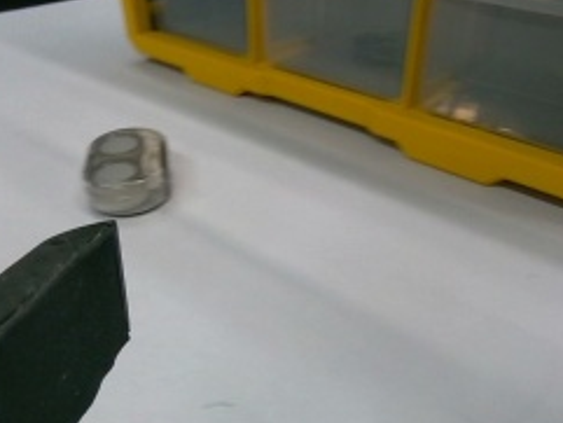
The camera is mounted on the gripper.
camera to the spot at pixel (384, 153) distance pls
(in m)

~0.298 m

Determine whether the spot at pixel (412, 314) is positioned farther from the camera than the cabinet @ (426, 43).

No

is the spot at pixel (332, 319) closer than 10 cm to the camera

No

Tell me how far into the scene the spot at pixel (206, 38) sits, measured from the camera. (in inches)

~15.0 in

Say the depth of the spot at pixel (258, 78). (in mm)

~347 mm

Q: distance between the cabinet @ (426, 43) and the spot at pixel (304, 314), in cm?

~16.3 cm

